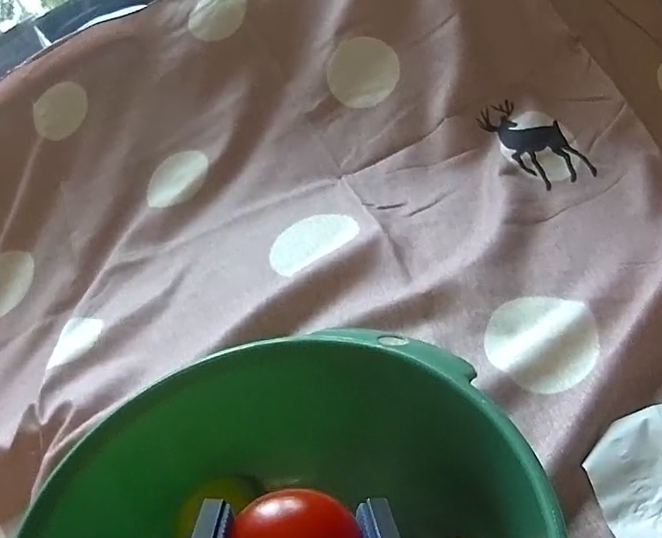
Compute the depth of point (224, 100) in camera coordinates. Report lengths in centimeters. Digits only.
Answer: 51.0
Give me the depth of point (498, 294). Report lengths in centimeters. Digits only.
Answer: 30.2
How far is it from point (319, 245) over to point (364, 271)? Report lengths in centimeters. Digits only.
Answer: 5.3
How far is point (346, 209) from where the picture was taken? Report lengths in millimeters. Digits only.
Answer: 412
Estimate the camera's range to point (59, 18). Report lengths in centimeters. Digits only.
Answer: 107.5
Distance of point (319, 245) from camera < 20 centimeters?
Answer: nope
